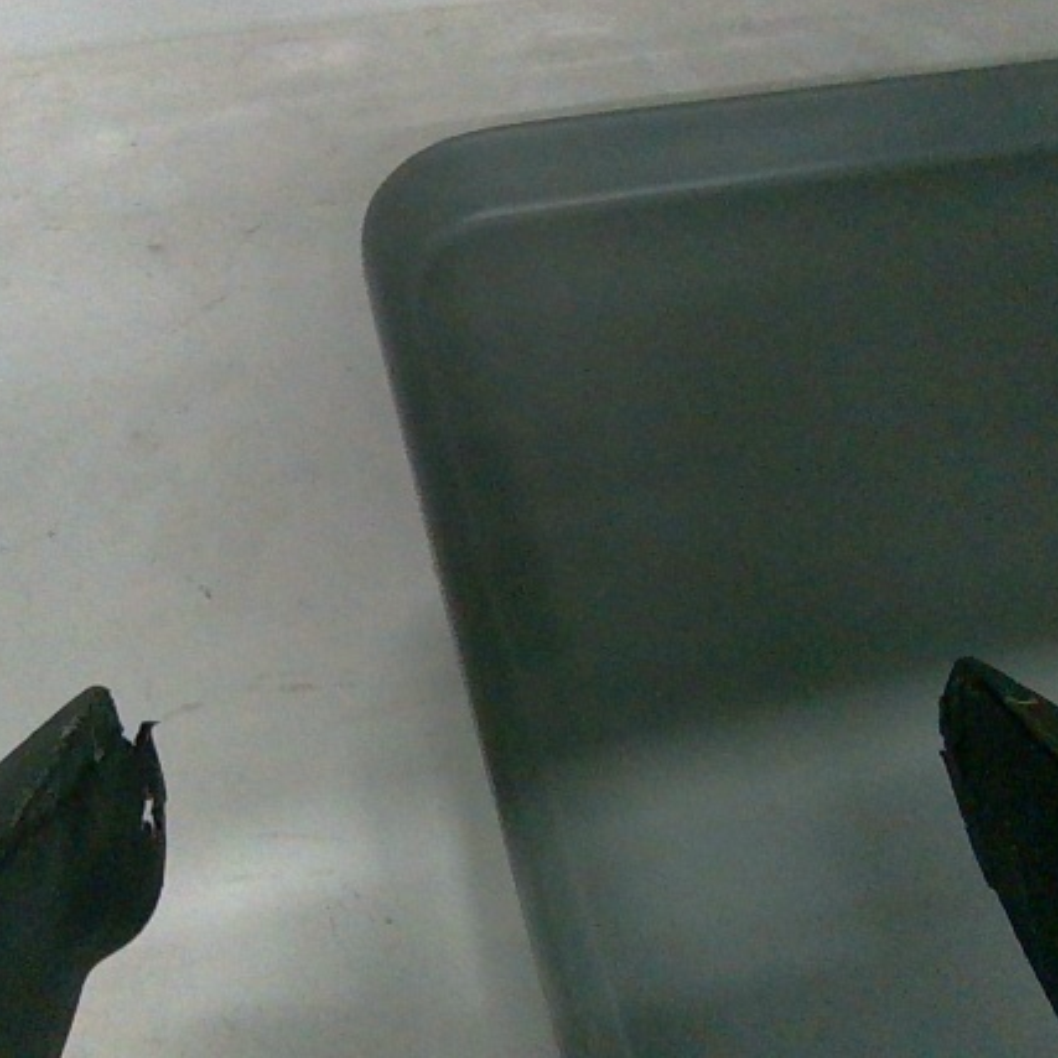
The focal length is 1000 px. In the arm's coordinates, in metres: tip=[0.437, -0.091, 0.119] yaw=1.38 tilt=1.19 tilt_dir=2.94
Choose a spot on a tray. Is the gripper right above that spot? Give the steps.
Tray: pixel (816, 442)
Going straight down, the gripper lands at: (500, 844)
Error right in the picture ~ 0.062 m
Error up in the picture ~ 0.071 m
Picture right, in the arm's axes = (cos(yaw), sin(yaw)) = (cos(1.38), sin(1.38)) = (0.190, 0.982)
Picture up, in the arm's axes = (-sin(yaw), cos(yaw)) = (-0.982, 0.190)
Move = error right * picture right + error up * picture up = 0.062 * (0.190, 0.982) + 0.071 * (-0.982, 0.190) = (-0.058, 0.074) m
Target = tip + move = (0.437, -0.091) + (-0.058, 0.074) = (0.379, -0.017) m
Distance to move = sqrt((-0.058)**2 + 0.074**2) = 0.094 m
Lined up (within 0.02 m)? 0.094 >= 0.02, so no
